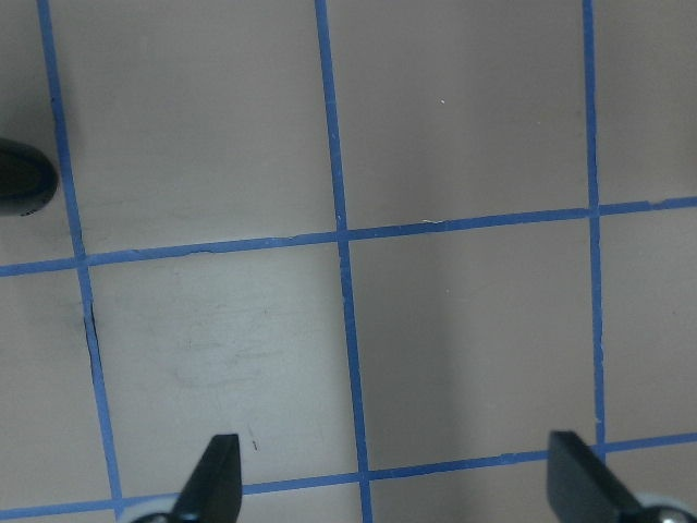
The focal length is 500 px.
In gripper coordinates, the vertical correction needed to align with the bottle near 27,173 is 10.4 cm up.
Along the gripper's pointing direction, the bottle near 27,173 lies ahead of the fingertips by 26.1 cm.
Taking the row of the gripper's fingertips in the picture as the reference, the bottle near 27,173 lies above it.
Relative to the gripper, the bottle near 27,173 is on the left.
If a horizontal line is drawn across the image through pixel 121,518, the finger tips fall above it.
